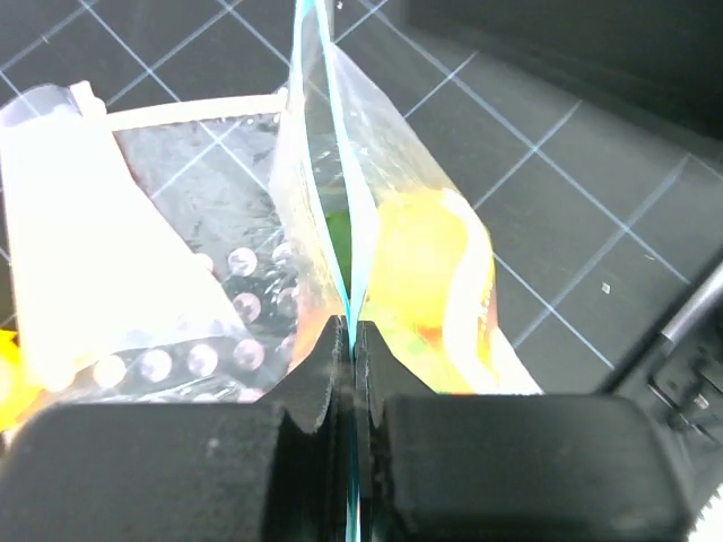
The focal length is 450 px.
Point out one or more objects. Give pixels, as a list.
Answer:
- zipper [351,265]

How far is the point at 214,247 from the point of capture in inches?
15.57

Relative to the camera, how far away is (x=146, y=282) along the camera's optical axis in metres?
0.371

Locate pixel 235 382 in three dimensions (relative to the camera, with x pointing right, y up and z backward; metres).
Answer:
(-0.107, -0.091, -0.372)

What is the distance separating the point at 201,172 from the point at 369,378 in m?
0.373

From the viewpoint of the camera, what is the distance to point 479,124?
418mm

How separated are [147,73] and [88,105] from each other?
0.063 m

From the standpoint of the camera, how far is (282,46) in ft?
1.440

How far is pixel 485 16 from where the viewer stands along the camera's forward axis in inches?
17.42

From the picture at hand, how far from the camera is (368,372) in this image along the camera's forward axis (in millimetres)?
94

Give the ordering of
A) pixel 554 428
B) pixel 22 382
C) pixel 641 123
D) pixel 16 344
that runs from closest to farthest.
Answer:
pixel 554 428, pixel 22 382, pixel 16 344, pixel 641 123

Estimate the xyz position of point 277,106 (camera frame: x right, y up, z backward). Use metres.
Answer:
(-0.081, 0.159, -0.422)

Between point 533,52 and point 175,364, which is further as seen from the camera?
point 533,52

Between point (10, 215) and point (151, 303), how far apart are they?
16.2 cm

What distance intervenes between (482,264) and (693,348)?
0.913 feet

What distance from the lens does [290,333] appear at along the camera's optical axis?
14.93 inches

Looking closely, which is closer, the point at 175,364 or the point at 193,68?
the point at 175,364

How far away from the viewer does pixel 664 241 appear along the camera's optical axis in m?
0.392
